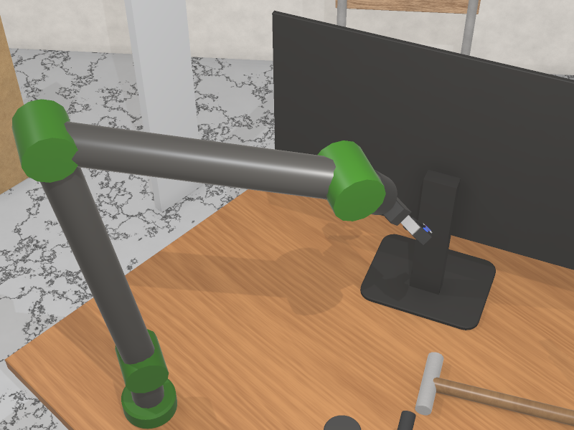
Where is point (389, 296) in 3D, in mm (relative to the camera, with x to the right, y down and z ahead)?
(186, 147, 1739)

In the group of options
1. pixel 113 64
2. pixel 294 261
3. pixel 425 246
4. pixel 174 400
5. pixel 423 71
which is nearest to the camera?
pixel 423 71

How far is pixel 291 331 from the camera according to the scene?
1.698 meters

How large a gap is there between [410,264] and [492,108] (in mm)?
436

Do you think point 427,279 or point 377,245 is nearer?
point 427,279

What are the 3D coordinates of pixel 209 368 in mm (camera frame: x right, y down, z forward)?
(-133, 261, 1646)

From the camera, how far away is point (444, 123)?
1499 millimetres

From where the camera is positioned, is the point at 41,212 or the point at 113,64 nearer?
the point at 41,212

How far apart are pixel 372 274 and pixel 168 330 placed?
38.7 cm

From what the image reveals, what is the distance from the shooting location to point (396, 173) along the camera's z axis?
1612 millimetres

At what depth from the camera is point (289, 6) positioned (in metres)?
3.584

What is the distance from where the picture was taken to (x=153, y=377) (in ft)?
4.847

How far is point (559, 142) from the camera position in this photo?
143.8 centimetres

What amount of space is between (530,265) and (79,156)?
3.227ft

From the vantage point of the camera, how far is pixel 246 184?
1153 millimetres

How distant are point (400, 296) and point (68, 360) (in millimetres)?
594

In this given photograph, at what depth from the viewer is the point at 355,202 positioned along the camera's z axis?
1156 millimetres

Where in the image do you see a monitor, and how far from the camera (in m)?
(438, 153), 1.546 m
